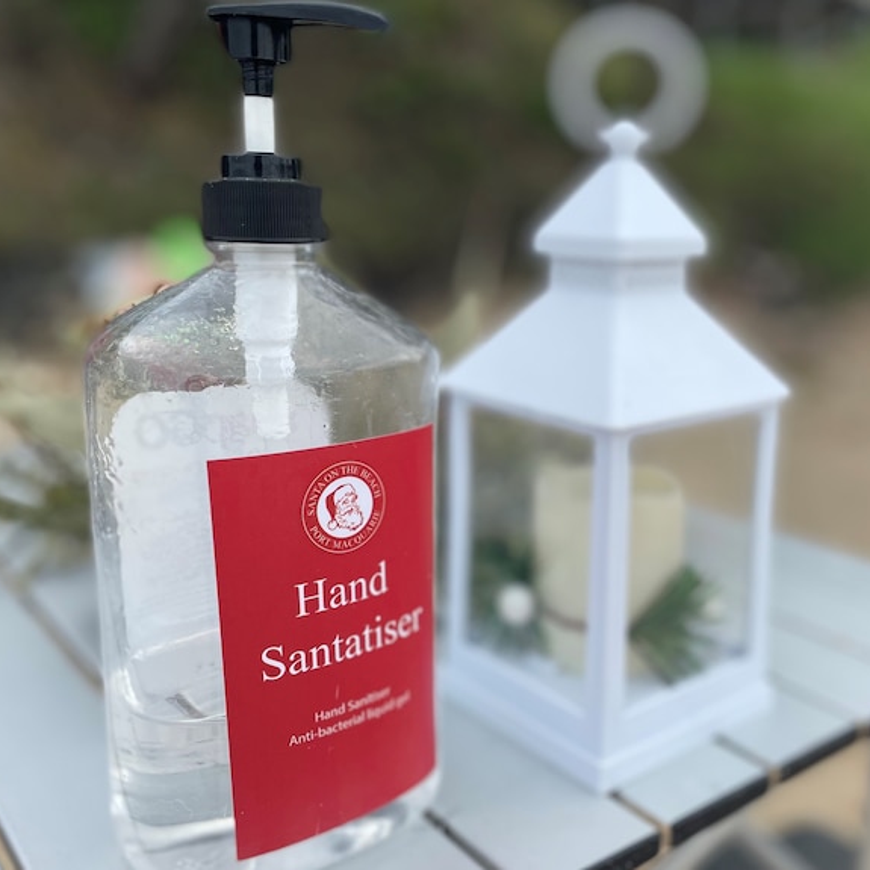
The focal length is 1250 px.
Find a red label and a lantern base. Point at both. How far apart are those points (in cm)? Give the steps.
Red label: pixel (324, 633), depth ≈ 32.9 cm
Lantern base: pixel (624, 754), depth ≈ 38.4 cm
Gap in the image plane ≈ 9.5 cm
Depth gap = 38.4 − 32.9 = 5.5 cm
Distance = √(gap in the image plane² + depth gap²) = √(9.5² + 5.5²) = 11.0 cm
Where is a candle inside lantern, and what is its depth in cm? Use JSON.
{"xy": [577, 543], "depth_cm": 39.5}
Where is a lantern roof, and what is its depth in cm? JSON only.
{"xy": [616, 320], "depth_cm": 36.6}
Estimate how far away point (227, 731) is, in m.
0.319
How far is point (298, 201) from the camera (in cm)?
31.3
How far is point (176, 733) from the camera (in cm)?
32.3
